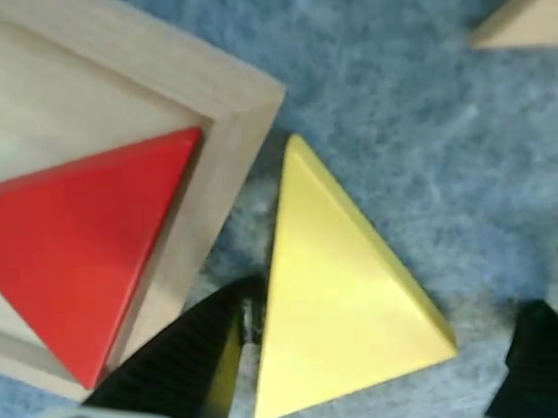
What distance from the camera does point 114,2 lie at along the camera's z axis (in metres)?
0.075

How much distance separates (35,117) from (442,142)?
0.084 metres

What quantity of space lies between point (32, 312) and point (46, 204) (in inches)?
1.45

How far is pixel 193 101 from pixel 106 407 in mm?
56

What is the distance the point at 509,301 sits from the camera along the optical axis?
104mm

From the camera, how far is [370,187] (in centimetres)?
9.2

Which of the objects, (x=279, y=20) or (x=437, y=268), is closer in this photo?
(x=279, y=20)

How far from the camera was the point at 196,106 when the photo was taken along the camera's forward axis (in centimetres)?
7.8

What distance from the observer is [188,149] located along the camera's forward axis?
0.277 feet

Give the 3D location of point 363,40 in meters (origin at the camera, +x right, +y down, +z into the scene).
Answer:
(0.015, -0.030, 0.076)

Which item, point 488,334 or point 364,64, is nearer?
point 364,64

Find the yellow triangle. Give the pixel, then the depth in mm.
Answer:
[334, 293], 101 mm

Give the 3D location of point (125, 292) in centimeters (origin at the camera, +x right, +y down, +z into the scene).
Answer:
(-3.7, 2.0, 10.6)

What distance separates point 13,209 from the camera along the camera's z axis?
97mm

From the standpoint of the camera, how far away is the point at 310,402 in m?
0.122

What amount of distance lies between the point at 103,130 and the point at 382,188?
0.060 metres

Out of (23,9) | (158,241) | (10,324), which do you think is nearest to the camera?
(23,9)

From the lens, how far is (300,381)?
11.9 centimetres
